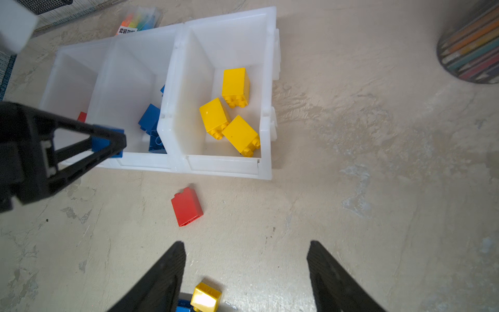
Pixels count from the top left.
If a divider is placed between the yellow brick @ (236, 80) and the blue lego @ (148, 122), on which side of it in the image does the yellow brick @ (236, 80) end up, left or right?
right
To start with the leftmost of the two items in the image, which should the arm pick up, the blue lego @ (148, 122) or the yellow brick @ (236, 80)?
the blue lego
